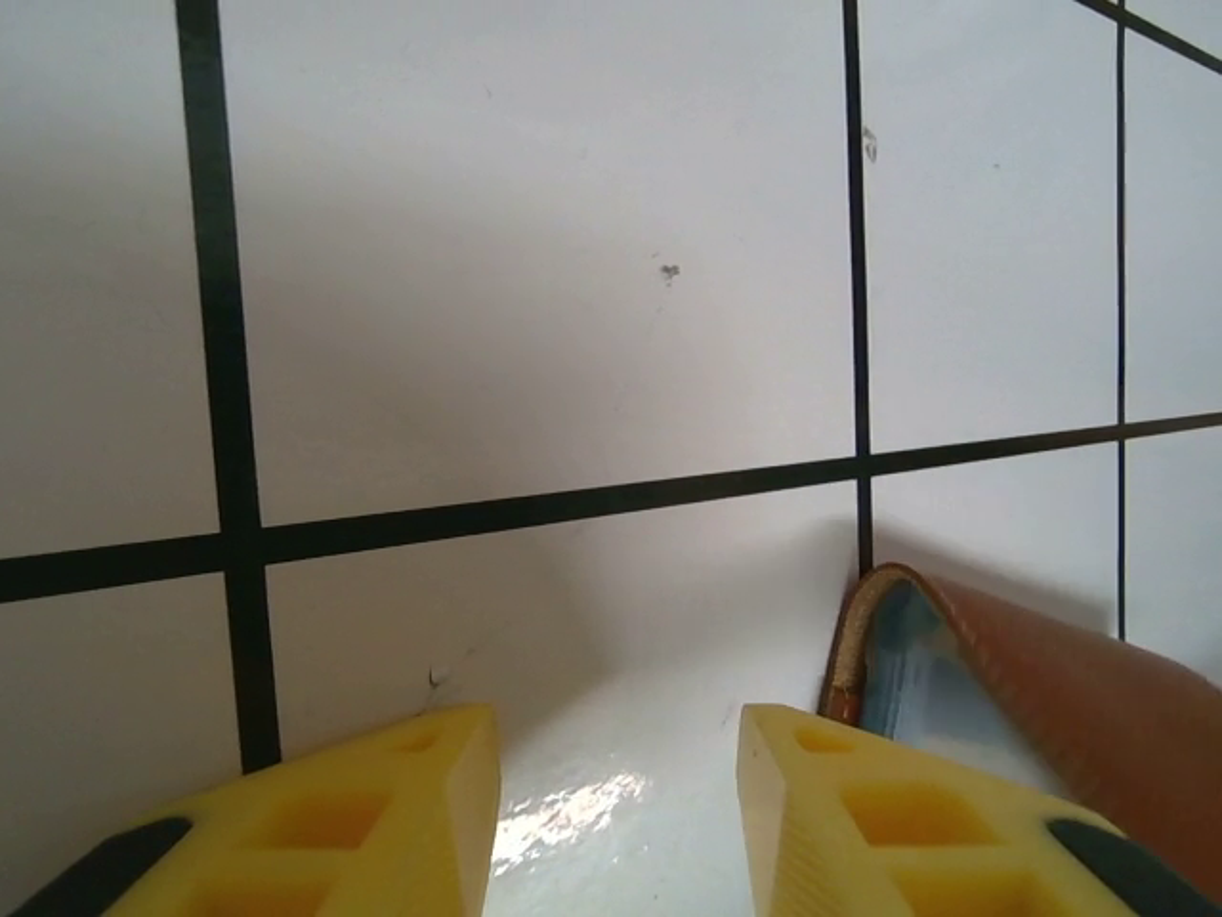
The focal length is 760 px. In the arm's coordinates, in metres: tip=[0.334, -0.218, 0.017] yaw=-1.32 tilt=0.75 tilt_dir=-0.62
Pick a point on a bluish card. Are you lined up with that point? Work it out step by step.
Bluish card: pixel (932, 669)
Spot straight below the gripper: (577, 716)
Offset right in the picture ≈ 0.063 m
Offset up in the picture ≈ -0.001 m
Picture right, in the arm's axes = (cos(yaw), sin(yaw)) = (cos(-1.32), sin(-1.32)) = (0.248, -0.969)
Picture up, in the arm's axes = (-sin(yaw), cos(yaw)) = (0.969, 0.248)
Move = offset right × picture right + offset up × picture up = 0.063 × (0.248, -0.969) + (-0.001) × (0.969, 0.248) = (0.015, -0.061) m
Goal = tip + move = (0.334, -0.218) + (0.015, -0.061) = (0.349, -0.279) m
Distance to move = √(0.015² + (-0.061)²) = 0.063 m
Lined up (within 0.02 m)? 0.063 ≥ 0.02, so no
